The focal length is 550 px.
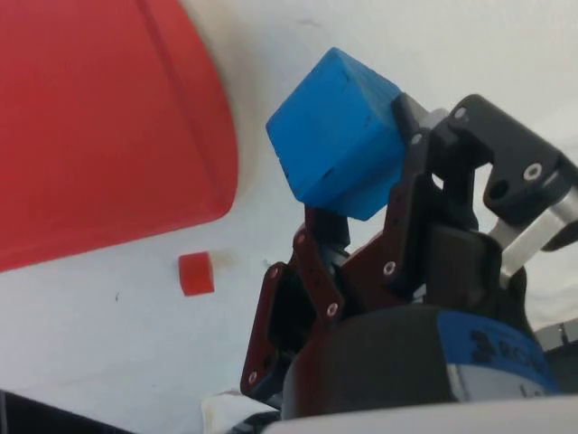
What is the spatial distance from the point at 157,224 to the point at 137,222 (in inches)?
0.67

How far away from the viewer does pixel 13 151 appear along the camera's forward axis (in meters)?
0.400

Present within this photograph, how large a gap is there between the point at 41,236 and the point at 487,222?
0.427 meters

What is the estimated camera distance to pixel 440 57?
405mm

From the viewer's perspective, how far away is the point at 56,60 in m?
0.352

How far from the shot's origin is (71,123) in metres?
0.390

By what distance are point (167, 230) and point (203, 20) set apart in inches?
7.42

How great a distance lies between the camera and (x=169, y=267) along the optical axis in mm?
540

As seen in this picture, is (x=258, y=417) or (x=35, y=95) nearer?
(x=35, y=95)

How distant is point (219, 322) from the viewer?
2.082 feet

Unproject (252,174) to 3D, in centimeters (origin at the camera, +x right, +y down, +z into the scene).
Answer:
(-3.2, -4.5, 46.2)

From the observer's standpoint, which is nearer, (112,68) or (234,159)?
(112,68)

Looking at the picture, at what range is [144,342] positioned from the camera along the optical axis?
639mm

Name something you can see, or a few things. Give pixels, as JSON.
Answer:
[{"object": "block", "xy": [339, 136]}]

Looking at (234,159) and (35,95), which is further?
(234,159)

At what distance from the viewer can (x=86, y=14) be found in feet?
1.094

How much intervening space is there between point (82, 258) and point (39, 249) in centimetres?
4.0

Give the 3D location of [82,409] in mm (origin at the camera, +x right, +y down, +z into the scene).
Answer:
(-279, 244, 743)
